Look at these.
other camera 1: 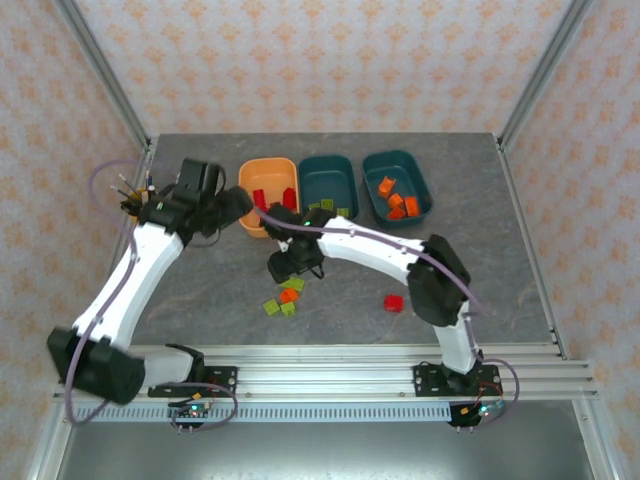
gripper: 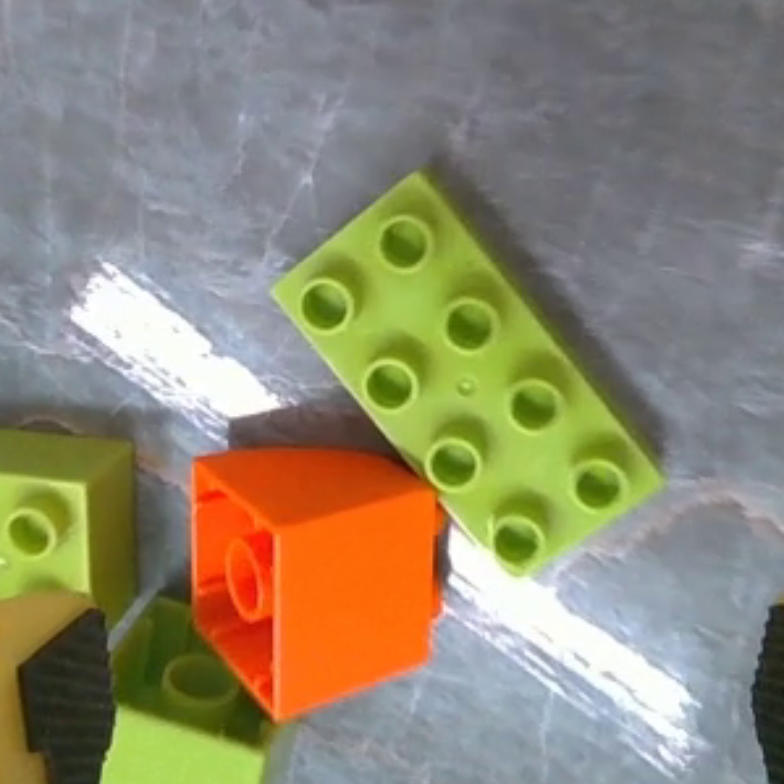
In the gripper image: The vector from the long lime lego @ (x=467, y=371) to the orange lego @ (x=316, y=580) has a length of 3.9 cm.
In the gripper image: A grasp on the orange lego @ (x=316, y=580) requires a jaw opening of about 4.3 cm.
